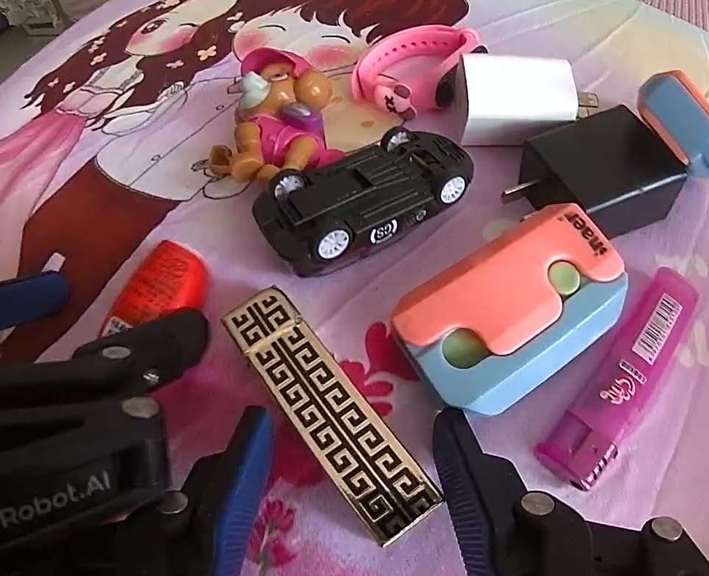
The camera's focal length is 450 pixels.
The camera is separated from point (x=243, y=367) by 13.5 cm.
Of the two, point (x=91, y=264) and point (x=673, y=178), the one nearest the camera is point (x=673, y=178).
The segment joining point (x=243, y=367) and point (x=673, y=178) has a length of 15.8 cm.
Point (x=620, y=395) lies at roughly 10.7 cm from the camera.
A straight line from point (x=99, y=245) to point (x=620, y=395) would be 20.1 cm long.
